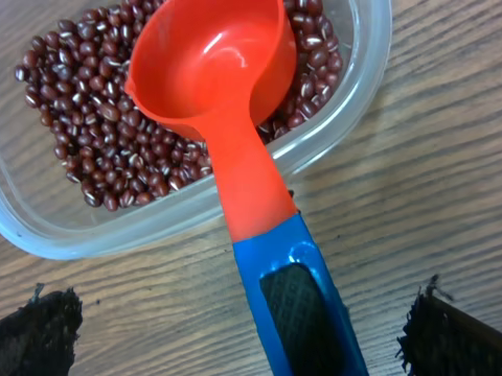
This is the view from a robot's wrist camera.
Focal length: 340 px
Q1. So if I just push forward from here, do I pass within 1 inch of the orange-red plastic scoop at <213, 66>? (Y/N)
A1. N

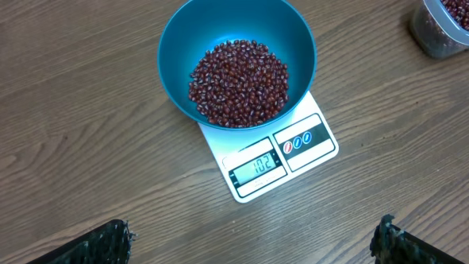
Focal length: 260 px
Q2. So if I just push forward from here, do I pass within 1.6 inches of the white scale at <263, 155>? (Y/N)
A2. N

